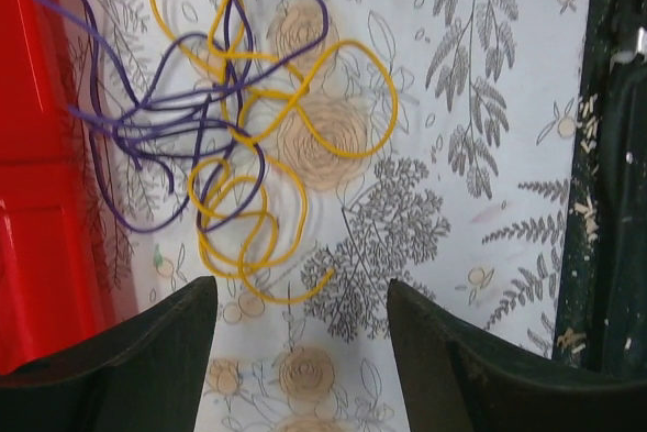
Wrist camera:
Compute the distance from the fingertips to the red plastic bin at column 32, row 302. (Unit: inches)
3.7
